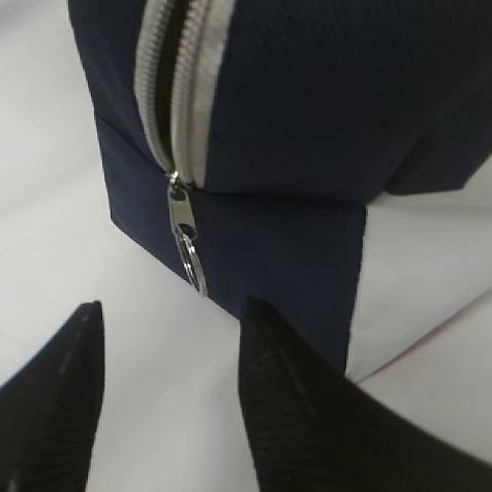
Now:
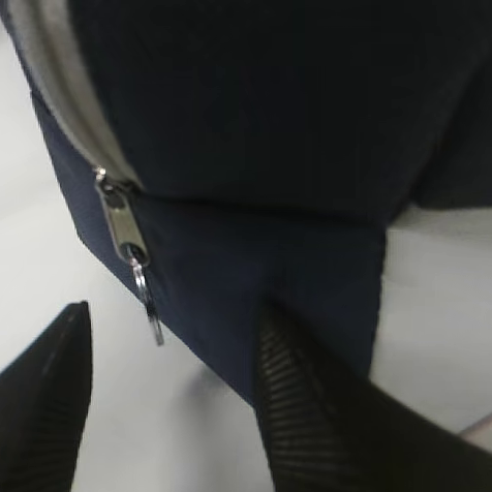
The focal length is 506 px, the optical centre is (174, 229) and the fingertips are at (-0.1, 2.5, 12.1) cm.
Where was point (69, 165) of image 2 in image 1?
[130, 167]
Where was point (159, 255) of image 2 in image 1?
[204, 232]
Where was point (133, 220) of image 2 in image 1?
[190, 208]
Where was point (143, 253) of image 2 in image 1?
[193, 231]
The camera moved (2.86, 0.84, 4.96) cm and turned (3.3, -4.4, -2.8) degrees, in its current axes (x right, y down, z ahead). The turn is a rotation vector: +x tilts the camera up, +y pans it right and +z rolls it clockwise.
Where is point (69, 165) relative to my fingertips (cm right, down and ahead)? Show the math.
Match in image 1: (130, 167)
Lens distortion: small
With the camera's turn undone = (130, 167) rotated by (-3.3, 4.4, 2.8) degrees = (171, 195)
Disparity in x = 171 − 69 = 102 px
Pixels from centre = 171 − 174 = -3 px
Depth = (focal length × move right − pixels from centre × move ahead) / disparity = (506 × 2.86 − (-3) × 4.96) / 102 = (1447.16 − (-14.88)) / 102 = 1462.04 / 102 = 14.3 cm
Right of the camera = (x − centre x) × depth / focal length = (69 − 174) × 14.3 / 506 = -3.0 cm
Down from the camera = (y − centre y) × depth / focal length = (165 − 229) × 14.3 / 506 = -1.8 cm
From the fingertips = (right, down, depth) − fingertips = (-3.0, -1.8, 14.3) − (-0.1, 2.5, 12.1) = (-2.9, -4.3, 2.2) cm
Is that point where the fingertips would close? no
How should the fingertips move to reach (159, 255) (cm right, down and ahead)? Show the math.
Match in image 1: (204, 232)
Lens distortion: small
With the camera's turn undone = (204, 232) rotated by (-3.3, 4.4, 2.8) degrees = (242, 264)
Disparity in x = 242 − 159 = 83 px
Pixels from centre = 242 − 174 = 68 px
Depth = (focal length × move right − pixels from centre × move ahead) / disparity = (506 × 2.86 − 68 × 4.96) / 83 = (1447.16 − 337.28) / 83 = 1109.88 / 83 = 13.4 cm
Right of the camera = (x − centre x) × depth / focal length = (159 − 174) × 13.4 / 506 = -0.4 cm
Down from the camera = (y − centre y) × depth / focal length = (255 − 229) × 13.4 / 506 = 0.7 cm
From the fingertips = (right, down, depth) − fingertips = (-0.4, 0.7, 13.4) − (-0.1, 2.5, 12.1) = (-0.3, -1.8, 1.3) cm
Is that point where the fingertips would close? no
